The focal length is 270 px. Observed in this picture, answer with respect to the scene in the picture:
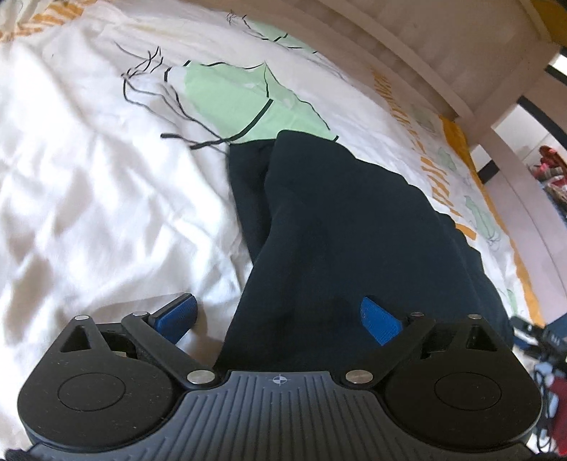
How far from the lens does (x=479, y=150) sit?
956 millimetres

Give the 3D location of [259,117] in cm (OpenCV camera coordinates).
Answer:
(-2.6, -12.4, 27.3)

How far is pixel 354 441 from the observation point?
0.127 feet

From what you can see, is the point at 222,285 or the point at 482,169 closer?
the point at 222,285

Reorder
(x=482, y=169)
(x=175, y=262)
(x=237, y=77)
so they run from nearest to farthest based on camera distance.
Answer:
(x=175, y=262) → (x=237, y=77) → (x=482, y=169)

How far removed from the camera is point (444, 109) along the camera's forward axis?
1014 mm

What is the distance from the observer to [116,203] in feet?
0.436

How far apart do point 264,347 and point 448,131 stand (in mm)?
1185

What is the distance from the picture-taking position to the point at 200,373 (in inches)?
2.35

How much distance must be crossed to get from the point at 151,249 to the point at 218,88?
0.213 m

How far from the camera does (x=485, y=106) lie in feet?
3.052

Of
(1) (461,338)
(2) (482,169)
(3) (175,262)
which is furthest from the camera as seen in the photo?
(2) (482,169)

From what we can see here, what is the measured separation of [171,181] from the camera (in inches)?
6.43

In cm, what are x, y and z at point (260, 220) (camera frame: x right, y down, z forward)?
(-1.5, -0.6, 17.7)

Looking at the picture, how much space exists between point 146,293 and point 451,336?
0.138m

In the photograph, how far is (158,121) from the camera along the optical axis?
6.90 inches

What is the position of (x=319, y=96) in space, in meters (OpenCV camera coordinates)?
(0.064, -0.239, 0.431)

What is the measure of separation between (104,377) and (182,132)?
18.9 cm

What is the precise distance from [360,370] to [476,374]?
0.034 m

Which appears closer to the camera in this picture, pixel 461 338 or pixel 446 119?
pixel 461 338

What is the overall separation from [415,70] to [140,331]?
4.065 ft

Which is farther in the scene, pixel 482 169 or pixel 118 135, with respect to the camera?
pixel 482 169

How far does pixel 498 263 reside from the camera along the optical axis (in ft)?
1.598
